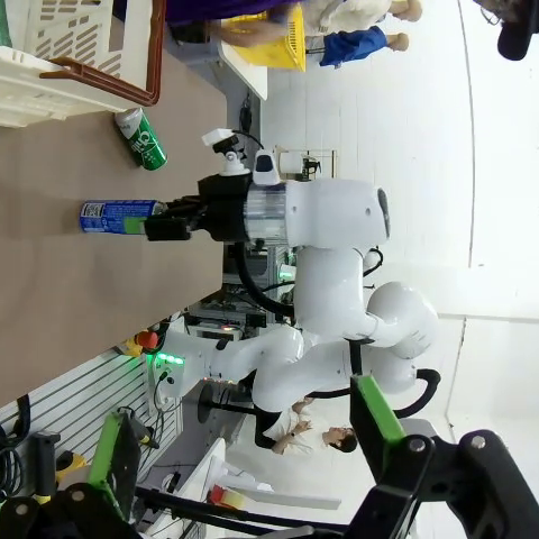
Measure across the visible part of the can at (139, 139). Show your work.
Actual span ≈ 5.0 cm
Opposite edges: (129, 145), (154, 132)
Span in pixels = √((154 - 129)² + (145 - 132)²) = 28 px
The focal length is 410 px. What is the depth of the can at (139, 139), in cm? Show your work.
Distance = focal length · actual span / span in pixels = 410 · 5.0 / 28 = 73.2 cm
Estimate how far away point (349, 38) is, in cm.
285.3
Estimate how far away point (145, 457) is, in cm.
106.9
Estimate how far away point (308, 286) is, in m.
0.518
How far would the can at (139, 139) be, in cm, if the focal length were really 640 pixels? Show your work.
Distance = focal length · actual span / span in pixels = 640 · 5.0 / 28 = 114.3 cm
